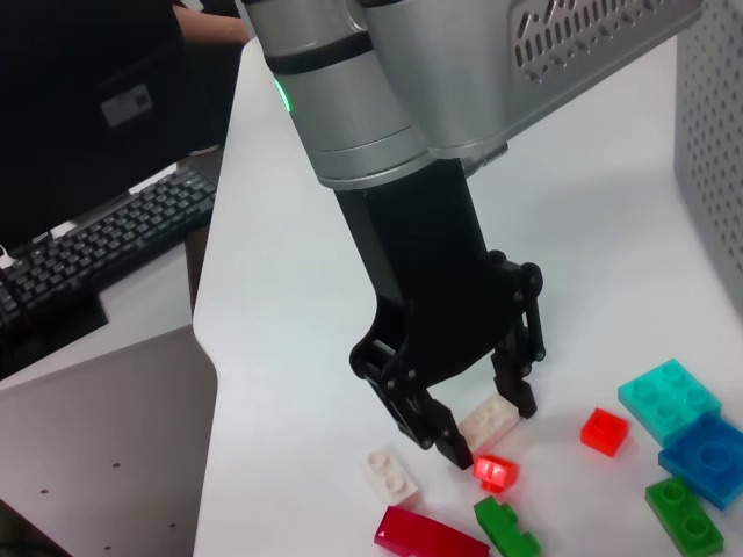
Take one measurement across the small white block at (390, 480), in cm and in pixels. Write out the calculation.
True size ~ 1.7 cm
Edge pixels: (375, 491), (405, 471)
Size in the image = sqrt((405 - 375)**2 + (491 - 471)**2) = 36 px
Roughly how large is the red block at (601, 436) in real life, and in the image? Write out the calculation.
True size ~ 1.7 cm
Edge pixels: (595, 449), (612, 416)
Size in the image = sqrt((612 - 595)**2 + (449 - 416)**2) = 37 px
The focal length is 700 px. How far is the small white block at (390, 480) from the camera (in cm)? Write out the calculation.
Distance from the camera = focal length * true size / size in the image = 700 * 1.7 / 36 = 33.1 cm
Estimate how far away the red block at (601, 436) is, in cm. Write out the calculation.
Distance from the camera = focal length * true size / size in the image = 700 * 1.7 / 37 = 32.2 cm
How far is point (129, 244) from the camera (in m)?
0.855
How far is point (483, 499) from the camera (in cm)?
31.6
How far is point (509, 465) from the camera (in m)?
0.314
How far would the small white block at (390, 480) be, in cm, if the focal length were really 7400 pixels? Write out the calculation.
Distance from the camera = focal length * true size / size in the image = 7400 * 1.7 / 36 = 349.4 cm
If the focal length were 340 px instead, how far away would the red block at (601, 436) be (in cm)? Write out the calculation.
Distance from the camera = focal length * true size / size in the image = 340 * 1.7 / 37 = 15.6 cm
